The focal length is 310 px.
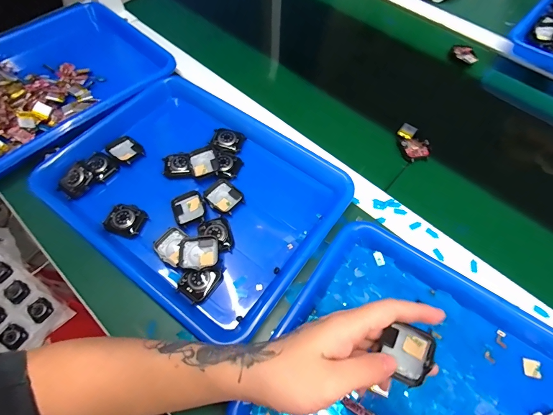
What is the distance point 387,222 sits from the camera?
1.268 feet

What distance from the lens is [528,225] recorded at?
830 millimetres

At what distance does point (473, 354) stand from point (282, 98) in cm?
89.3

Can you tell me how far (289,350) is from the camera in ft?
0.729

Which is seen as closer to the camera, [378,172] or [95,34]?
[95,34]

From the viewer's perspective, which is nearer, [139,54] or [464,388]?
[464,388]

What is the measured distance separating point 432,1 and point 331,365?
70.7cm

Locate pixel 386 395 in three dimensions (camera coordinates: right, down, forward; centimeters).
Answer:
(10.2, 17.6, 29.0)

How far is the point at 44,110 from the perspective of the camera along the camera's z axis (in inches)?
17.08

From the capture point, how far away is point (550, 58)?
0.506 meters

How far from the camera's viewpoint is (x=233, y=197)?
0.393 m

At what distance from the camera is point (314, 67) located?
0.959 metres

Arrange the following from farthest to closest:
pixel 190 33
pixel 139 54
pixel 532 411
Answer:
pixel 190 33 → pixel 139 54 → pixel 532 411

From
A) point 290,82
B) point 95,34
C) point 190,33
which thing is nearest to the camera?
point 95,34

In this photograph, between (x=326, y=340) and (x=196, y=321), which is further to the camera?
(x=196, y=321)

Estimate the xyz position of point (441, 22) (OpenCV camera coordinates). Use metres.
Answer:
(0.313, -0.350, 0.590)

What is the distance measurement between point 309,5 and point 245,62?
0.229 m

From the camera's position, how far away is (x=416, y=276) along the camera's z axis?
0.346m

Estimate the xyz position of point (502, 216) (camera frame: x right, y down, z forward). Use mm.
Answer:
(620, 24, 854)

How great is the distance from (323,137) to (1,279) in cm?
93.4

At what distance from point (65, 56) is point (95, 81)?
14.4cm

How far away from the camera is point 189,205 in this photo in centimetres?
38.6

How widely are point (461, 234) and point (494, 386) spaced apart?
2.420ft
